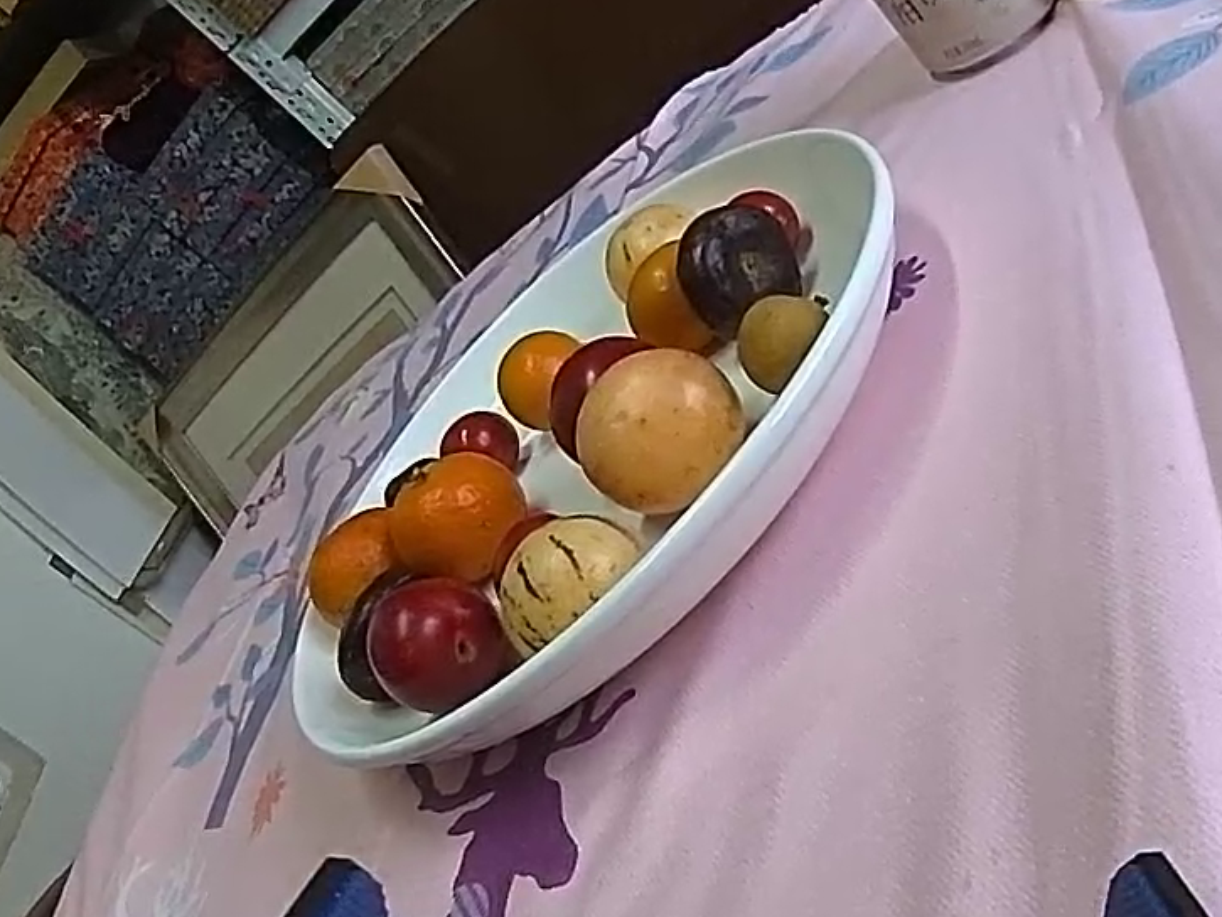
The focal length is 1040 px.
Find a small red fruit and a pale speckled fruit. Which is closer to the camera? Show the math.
Small red fruit: pixel (439, 648), depth: about 27.3 cm
Pale speckled fruit: pixel (570, 557), depth: about 23.5 cm
Compare the depths: 23.5 < 27.3
Answer: pale speckled fruit
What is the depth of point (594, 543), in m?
0.237
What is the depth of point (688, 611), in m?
0.241
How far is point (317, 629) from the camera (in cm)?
35.7
